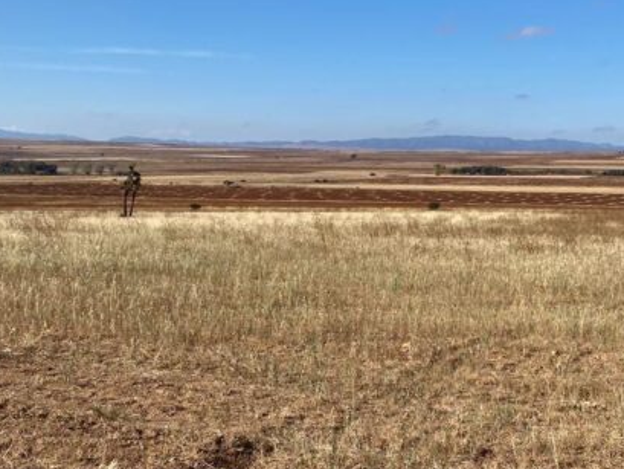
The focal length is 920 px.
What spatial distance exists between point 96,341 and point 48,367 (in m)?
1.45

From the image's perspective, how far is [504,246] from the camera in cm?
2348

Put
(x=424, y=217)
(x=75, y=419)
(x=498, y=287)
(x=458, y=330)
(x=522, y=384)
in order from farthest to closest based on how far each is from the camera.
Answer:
(x=424, y=217) > (x=498, y=287) > (x=458, y=330) > (x=522, y=384) > (x=75, y=419)

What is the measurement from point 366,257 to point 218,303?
7377 mm

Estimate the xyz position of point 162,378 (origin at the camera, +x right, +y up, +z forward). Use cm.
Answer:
(-140, -134, 862)

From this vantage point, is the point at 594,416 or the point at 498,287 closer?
the point at 594,416

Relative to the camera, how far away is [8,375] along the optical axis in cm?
851

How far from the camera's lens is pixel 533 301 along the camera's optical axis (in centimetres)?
1379

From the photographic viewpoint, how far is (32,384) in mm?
8200

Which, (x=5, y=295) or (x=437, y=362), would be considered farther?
(x=5, y=295)

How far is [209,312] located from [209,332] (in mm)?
1340

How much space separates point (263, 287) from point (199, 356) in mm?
5058

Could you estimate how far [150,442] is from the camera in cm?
661

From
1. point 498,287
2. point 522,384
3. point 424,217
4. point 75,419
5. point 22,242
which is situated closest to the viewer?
point 75,419

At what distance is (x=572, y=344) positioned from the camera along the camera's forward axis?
10608 millimetres

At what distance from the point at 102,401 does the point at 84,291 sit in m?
6.29

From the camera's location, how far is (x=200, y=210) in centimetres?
6331

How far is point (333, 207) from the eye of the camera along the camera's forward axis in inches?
2950

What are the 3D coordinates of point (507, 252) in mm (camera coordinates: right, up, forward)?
(4667, -439, 21770)

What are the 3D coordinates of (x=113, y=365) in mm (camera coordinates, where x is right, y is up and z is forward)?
(-1961, -1300, 9146)

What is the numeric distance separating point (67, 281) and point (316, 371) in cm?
718

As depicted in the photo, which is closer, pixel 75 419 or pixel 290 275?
pixel 75 419

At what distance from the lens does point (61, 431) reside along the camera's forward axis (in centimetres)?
684
